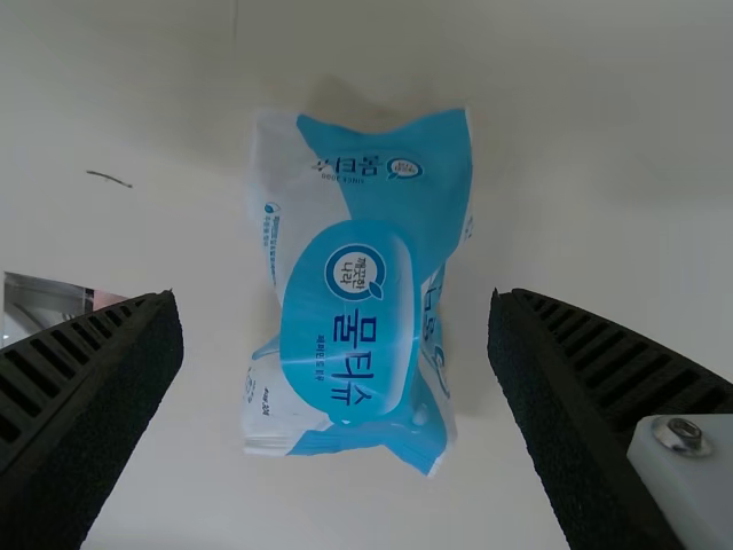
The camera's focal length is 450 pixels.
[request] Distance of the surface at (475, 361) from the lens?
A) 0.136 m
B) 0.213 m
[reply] B)
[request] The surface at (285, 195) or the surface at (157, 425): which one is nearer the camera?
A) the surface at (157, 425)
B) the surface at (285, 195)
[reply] B)
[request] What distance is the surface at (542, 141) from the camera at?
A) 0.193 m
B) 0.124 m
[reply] A)
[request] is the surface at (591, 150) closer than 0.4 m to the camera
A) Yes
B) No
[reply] A)
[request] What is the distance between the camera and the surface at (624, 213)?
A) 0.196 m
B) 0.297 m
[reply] A)
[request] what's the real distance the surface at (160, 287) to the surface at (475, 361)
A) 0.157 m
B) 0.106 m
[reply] A)
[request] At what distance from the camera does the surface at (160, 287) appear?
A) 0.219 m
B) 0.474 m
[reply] A)
